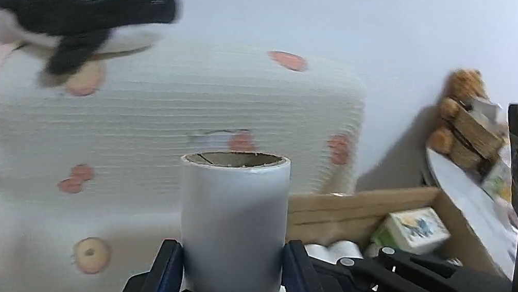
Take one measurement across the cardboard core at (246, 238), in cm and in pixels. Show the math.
Actual span ≈ 3.7 cm
Edges: (181, 233), (284, 241)
Span in the image = √((284 − 181)² + (241 − 233)²) = 103 px
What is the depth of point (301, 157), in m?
0.469
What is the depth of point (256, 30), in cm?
45.2
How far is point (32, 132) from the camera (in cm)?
30.9
